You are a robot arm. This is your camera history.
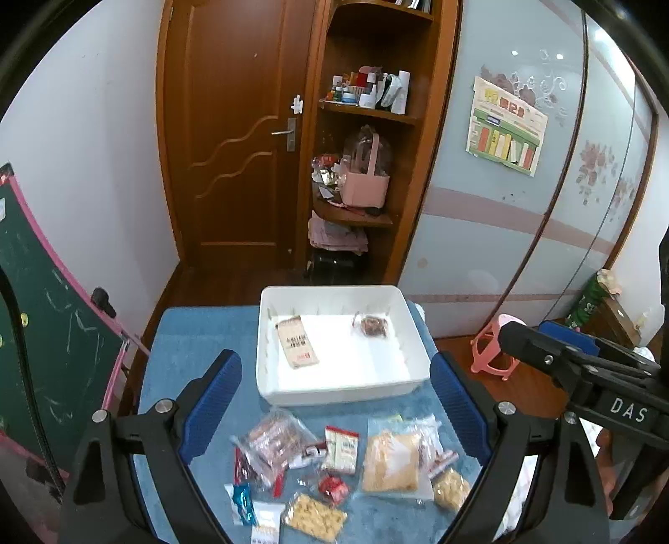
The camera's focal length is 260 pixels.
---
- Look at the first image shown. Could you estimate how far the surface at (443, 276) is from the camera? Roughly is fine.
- 110 cm
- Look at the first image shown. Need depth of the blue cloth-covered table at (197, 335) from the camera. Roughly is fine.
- 52 cm
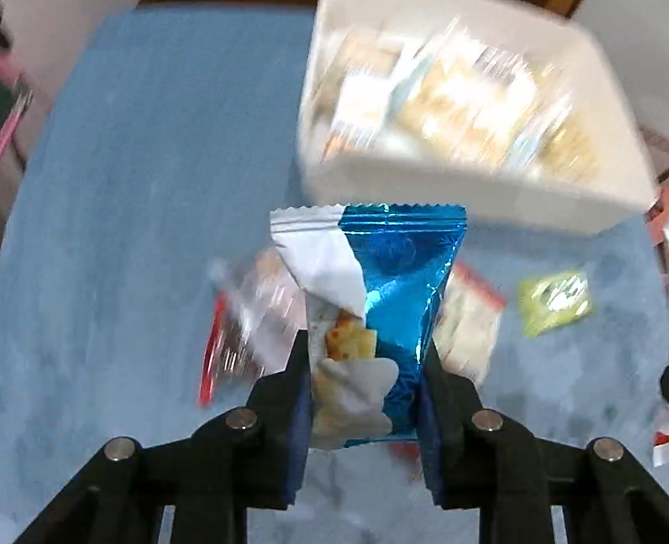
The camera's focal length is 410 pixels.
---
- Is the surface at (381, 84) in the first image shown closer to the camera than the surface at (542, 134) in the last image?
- no
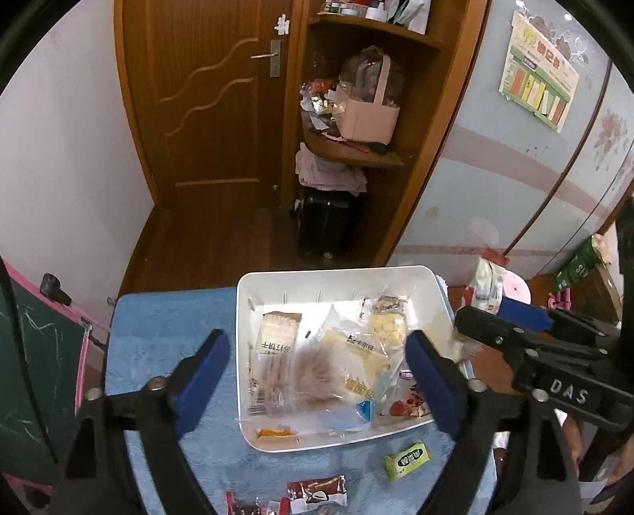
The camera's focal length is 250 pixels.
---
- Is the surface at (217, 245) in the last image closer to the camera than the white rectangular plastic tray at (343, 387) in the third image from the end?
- no
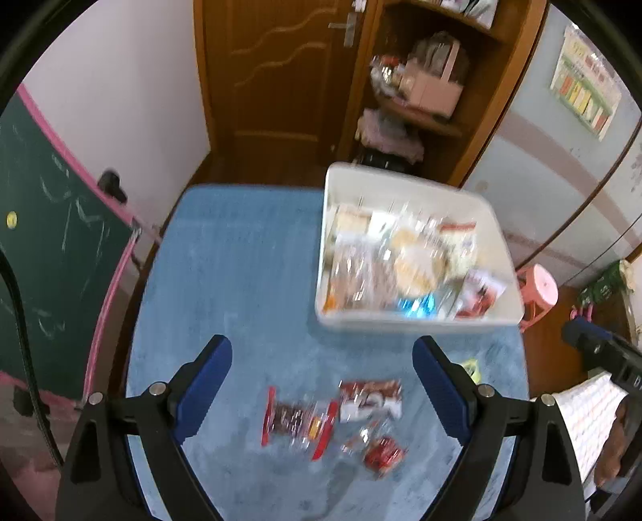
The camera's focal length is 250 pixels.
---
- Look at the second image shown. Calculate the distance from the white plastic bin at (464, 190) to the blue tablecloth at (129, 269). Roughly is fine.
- 26 cm
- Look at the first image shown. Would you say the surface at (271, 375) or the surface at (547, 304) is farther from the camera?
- the surface at (547, 304)
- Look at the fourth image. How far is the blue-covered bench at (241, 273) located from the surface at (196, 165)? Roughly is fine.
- 129 cm
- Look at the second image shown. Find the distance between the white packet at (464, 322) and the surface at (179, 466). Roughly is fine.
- 24 cm
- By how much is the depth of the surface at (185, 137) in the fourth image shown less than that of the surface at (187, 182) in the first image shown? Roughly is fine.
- 22 cm
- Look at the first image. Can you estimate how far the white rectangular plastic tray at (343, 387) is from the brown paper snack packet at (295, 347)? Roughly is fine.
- 16 cm
